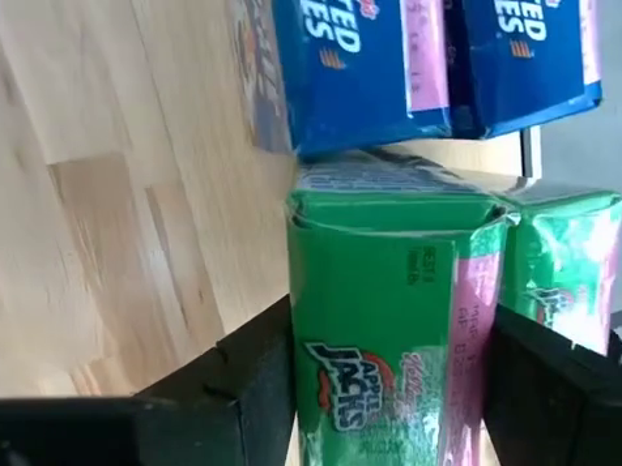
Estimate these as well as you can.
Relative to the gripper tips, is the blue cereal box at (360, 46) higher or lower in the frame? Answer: higher
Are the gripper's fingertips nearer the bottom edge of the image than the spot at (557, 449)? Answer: no
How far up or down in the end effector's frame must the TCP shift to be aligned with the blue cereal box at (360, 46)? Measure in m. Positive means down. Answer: -0.063
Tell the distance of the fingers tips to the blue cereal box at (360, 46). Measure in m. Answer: 0.064
